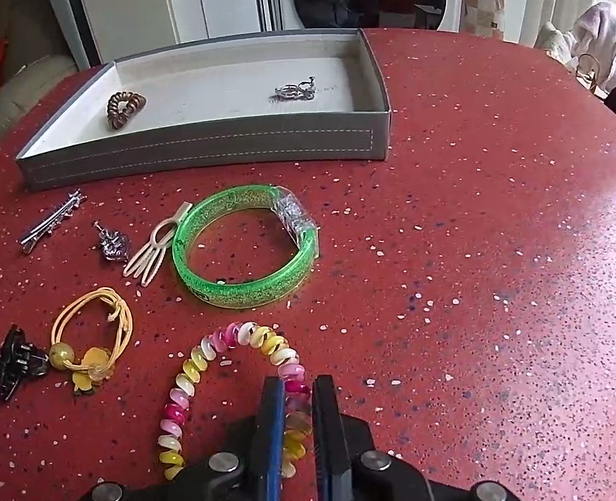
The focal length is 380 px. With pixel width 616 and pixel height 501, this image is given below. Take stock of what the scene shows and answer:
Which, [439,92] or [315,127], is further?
[439,92]

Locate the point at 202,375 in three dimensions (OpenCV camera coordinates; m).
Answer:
(-0.045, 0.053, 0.152)

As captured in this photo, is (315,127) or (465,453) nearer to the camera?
(465,453)

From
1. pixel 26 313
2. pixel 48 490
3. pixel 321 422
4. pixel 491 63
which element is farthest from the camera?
pixel 491 63

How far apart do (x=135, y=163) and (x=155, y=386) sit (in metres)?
0.167

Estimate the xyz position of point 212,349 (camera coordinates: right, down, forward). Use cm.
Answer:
(-3.9, 3.9, 14.6)

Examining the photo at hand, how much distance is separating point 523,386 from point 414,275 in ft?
0.248

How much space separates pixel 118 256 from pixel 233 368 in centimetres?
9.9

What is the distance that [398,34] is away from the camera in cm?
45.2

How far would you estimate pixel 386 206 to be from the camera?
215 mm

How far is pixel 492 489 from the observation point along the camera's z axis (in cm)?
5.8

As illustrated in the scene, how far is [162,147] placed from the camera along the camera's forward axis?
0.779ft

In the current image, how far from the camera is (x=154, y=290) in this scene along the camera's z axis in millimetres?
185

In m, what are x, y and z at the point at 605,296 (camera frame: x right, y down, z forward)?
(0.169, 0.020, 0.165)

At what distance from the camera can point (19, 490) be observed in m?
0.111

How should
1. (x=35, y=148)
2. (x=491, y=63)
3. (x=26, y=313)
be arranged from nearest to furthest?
(x=26, y=313) < (x=35, y=148) < (x=491, y=63)

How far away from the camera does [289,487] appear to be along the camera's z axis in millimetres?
120

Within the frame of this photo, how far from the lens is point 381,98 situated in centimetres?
25.2

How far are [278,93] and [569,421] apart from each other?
0.308 meters

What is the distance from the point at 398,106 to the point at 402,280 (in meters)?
0.185

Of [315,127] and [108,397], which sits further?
[315,127]

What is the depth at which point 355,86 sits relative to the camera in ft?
1.049

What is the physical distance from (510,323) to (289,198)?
130 mm
